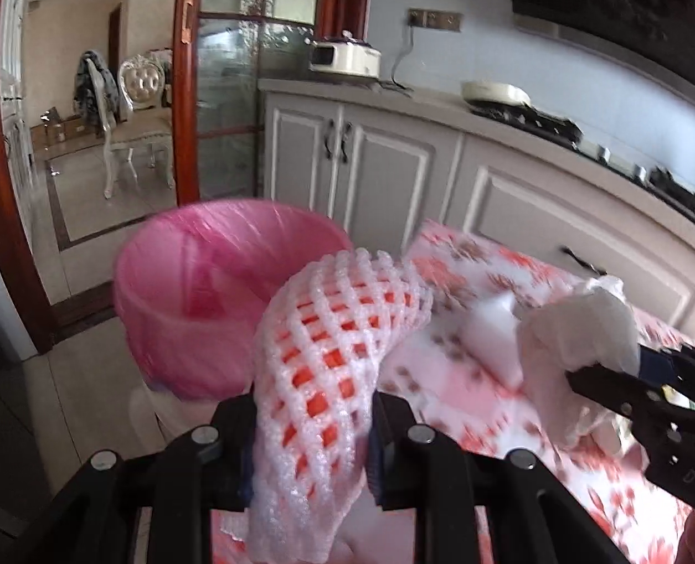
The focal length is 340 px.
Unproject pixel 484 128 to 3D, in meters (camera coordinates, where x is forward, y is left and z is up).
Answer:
(0.664, -0.311, 0.339)

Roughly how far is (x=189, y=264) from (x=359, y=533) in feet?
1.19

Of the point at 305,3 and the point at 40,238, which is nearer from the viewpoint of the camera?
the point at 305,3

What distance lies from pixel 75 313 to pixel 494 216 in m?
1.50

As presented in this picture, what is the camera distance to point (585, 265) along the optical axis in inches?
24.39

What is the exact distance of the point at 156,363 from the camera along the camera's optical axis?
0.26 m

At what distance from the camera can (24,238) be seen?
2.491 ft

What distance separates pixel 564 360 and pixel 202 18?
54.88 inches

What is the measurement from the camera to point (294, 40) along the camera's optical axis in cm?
124.6

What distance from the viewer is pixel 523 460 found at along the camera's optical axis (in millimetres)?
64

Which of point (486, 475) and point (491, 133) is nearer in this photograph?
point (486, 475)

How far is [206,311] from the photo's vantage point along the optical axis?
0.43 m

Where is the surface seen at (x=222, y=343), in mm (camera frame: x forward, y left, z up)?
(238, 92, -46)

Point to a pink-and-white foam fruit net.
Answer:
[327, 366]

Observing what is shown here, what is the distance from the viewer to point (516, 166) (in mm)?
668

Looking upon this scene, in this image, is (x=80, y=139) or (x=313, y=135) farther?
(x=80, y=139)

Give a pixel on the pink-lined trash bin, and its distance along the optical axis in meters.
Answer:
(216, 305), 0.445 meters

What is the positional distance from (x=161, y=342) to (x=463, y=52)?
4.685 ft

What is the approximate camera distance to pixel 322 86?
91.3 centimetres
